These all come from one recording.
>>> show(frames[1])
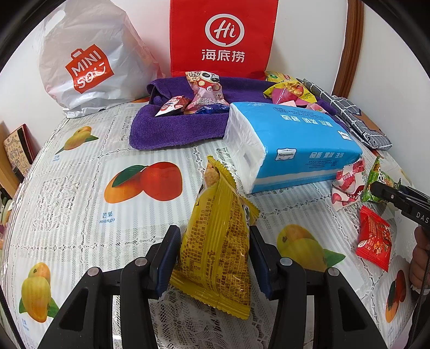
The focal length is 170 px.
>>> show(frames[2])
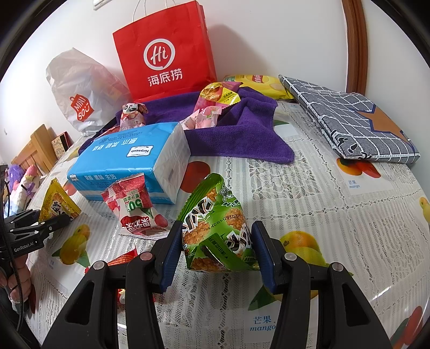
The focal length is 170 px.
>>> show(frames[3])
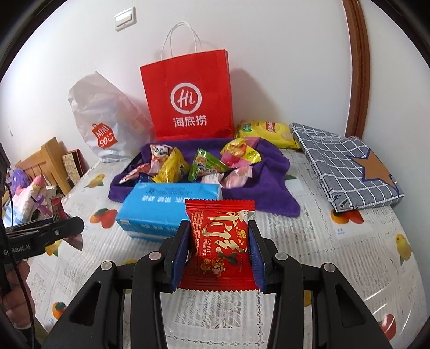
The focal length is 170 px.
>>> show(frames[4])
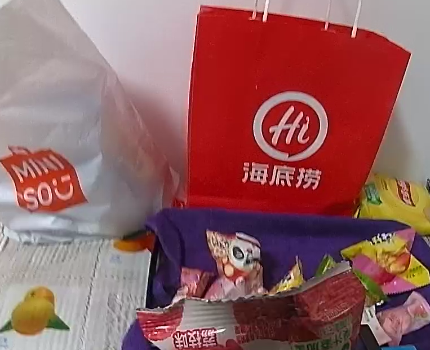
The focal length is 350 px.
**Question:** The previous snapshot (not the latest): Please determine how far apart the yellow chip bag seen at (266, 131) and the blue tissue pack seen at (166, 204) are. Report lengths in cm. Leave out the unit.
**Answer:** 34.5

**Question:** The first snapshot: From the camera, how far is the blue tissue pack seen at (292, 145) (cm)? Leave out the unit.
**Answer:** 12.2

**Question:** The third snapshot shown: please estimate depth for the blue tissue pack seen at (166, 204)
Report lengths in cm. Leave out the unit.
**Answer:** 22.3

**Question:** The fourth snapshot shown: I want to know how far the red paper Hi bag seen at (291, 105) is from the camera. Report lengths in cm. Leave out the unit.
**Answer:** 36.5

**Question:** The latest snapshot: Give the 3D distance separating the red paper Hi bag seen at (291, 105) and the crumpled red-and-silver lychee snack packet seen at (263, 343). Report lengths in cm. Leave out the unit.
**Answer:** 31.9

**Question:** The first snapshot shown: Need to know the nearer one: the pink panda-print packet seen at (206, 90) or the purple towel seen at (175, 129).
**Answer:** purple towel

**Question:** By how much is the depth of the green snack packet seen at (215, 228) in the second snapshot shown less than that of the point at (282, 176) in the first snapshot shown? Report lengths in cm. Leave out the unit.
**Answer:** 4.7

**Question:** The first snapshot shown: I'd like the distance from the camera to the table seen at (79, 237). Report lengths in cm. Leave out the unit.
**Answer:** 10.4

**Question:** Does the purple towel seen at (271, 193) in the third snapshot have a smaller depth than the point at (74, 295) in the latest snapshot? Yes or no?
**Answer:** yes

